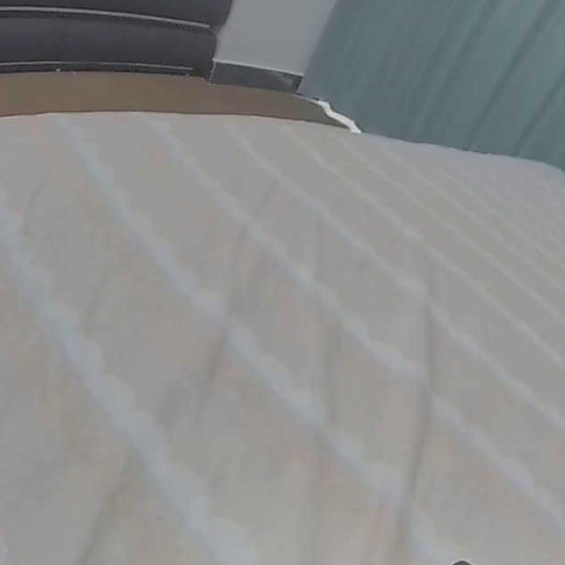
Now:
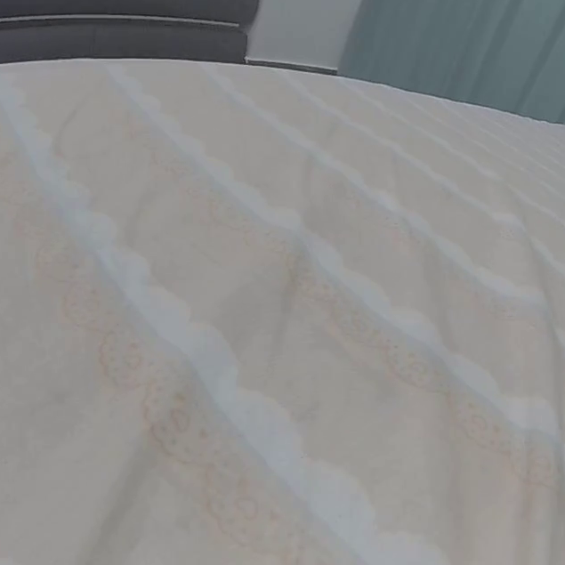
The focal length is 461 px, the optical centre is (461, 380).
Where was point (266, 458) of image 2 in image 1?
[185, 515]
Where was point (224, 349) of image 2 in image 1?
[158, 430]
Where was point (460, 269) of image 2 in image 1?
[356, 344]
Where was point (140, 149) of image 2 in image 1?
[94, 231]
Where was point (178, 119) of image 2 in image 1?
[128, 193]
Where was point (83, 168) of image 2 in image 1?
[47, 254]
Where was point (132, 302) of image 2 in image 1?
[90, 391]
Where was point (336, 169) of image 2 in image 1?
[263, 243]
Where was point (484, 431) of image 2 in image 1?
[348, 493]
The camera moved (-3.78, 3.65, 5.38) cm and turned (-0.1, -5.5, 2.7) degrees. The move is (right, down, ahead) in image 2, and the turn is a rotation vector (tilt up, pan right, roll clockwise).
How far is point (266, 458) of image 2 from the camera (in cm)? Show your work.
In image 1: (185, 515)
Lens distortion: too large to triangulate
Depth by eye ≈ 11.7 cm
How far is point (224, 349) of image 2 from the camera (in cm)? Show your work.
In image 1: (158, 430)
Lens distortion: too large to triangulate
Depth by eye ≈ 13.4 cm
